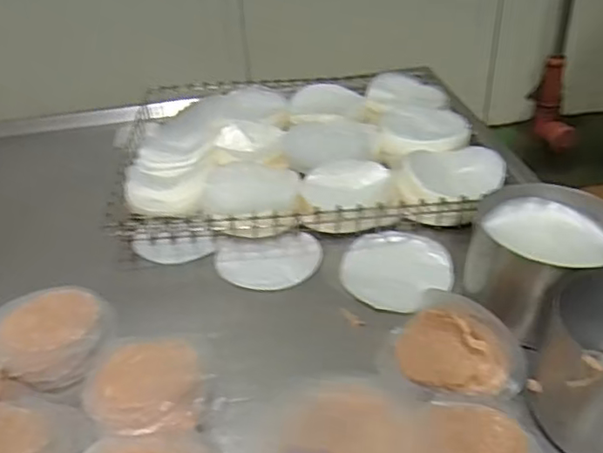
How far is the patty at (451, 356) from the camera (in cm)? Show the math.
Opposite edges: (395, 352), (504, 352)
Physical size: about 10.2 cm
Size in the image = 504 - 395 = 109 px
Focal length: about 600 px
Depth = focal length * physical size / size in the image = 600 * 10.2 / 109 = 56.1 cm
